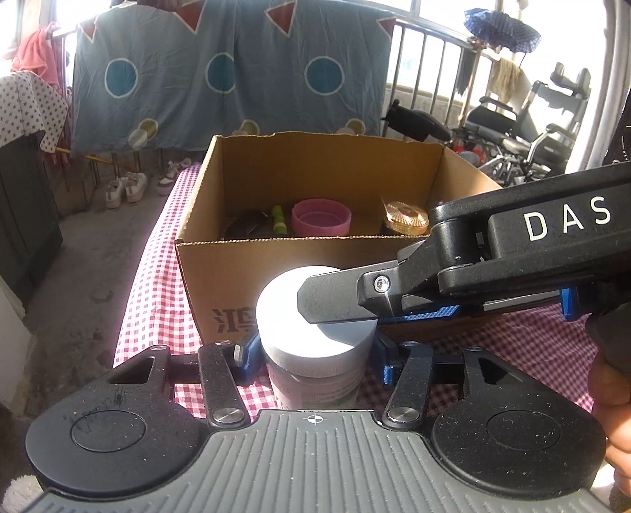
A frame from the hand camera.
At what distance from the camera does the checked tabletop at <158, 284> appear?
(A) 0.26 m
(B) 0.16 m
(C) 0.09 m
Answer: A
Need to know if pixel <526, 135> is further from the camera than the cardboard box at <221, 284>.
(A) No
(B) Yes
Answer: B
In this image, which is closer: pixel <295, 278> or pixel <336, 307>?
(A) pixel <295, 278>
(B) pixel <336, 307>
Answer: B
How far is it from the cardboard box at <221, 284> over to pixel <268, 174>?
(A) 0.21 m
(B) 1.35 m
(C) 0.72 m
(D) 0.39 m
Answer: A
